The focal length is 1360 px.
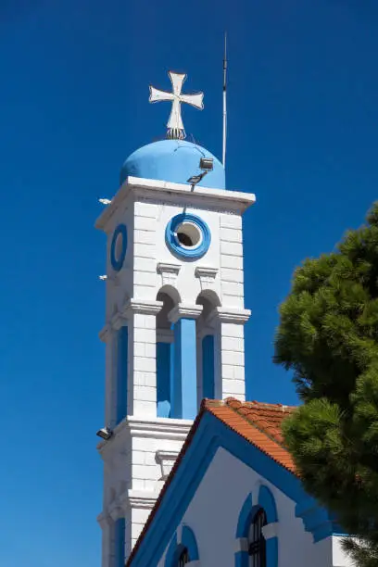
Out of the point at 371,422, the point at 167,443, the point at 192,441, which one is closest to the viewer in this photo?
the point at 371,422

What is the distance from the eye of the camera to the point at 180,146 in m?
33.1

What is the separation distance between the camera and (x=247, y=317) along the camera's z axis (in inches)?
1278

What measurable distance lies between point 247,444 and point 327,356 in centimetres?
523

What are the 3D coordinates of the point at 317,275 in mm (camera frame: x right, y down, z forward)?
(1221, -75, 12977)

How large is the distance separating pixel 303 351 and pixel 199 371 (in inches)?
801

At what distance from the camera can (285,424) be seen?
12.3 m

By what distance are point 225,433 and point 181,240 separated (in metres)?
15.0

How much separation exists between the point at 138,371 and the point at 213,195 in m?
4.79

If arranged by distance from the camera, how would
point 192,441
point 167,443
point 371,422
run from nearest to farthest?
1. point 371,422
2. point 192,441
3. point 167,443

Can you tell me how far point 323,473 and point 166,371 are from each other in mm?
20413

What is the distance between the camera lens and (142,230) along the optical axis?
32.0 m

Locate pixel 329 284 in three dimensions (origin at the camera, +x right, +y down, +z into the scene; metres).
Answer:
(1.31, 0.01, 12.76)

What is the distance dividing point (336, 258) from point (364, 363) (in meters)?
1.36

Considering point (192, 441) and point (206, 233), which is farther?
point (206, 233)

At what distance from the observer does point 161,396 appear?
3203 cm

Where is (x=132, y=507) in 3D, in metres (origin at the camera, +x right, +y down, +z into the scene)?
(-1.21, 4.84, 29.53)

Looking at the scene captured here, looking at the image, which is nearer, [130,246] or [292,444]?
[292,444]

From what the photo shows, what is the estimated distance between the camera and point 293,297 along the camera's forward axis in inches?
509

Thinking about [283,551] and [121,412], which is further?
[121,412]

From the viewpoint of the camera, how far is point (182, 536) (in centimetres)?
1948

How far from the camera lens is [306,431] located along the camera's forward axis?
12.0 meters

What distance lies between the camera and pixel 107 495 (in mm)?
31609
